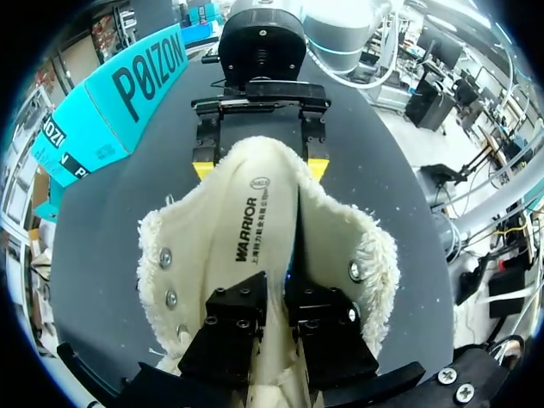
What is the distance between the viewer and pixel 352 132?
225mm

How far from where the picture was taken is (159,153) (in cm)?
21.3

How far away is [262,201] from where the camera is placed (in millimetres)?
142

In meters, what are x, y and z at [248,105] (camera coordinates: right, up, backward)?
(-0.024, 0.098, -0.162)

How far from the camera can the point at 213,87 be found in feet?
0.949

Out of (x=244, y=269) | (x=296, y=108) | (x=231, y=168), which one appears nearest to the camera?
(x=244, y=269)

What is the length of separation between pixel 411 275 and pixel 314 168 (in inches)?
5.91

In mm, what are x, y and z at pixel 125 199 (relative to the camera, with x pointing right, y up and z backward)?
(-194, 8, -182)

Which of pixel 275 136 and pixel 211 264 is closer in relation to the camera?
pixel 211 264

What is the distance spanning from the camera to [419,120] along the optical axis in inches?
51.88

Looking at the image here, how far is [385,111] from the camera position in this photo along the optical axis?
57.71 inches

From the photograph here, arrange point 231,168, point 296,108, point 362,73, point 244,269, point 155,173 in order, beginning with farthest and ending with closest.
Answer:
point 362,73
point 296,108
point 155,173
point 231,168
point 244,269

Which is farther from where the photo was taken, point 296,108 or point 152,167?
point 296,108

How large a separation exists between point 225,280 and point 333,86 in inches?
14.44

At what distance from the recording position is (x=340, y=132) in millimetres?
222

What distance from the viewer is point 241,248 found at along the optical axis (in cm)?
12.4

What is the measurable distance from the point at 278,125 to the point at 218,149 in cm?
10.4

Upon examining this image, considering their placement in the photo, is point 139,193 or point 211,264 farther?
point 139,193

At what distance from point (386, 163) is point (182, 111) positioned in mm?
328

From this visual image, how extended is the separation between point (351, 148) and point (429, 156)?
177.7 cm

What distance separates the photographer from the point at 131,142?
8.32 inches

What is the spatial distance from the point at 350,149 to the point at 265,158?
0.390 ft

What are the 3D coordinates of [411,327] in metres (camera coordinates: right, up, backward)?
(0.143, -0.126, -0.111)
